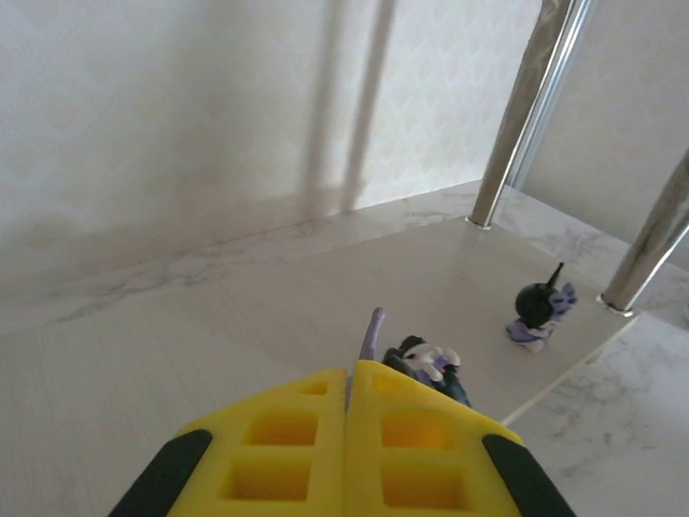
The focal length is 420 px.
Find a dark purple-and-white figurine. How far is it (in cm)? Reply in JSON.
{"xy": [542, 306], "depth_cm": 28.8}
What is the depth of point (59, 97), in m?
0.312
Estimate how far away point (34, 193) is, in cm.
33.5
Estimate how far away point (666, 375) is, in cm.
41.1
